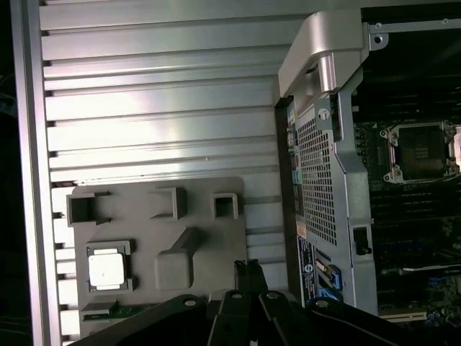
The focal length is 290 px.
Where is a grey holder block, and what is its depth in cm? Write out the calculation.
Pixel: (173, 264)
Endpoints: (157, 255), (192, 262)
Span in the image = sqrt((192 - 157)^2 + (262 - 255)^2) = 36 px
Actual span ≈ 2.9 cm
Depth = focal length * actual span / span in the image = 290 * 2.9 / 36 = 23.4 cm
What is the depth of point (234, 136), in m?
0.371
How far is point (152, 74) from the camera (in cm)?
37.1
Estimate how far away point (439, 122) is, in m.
0.355
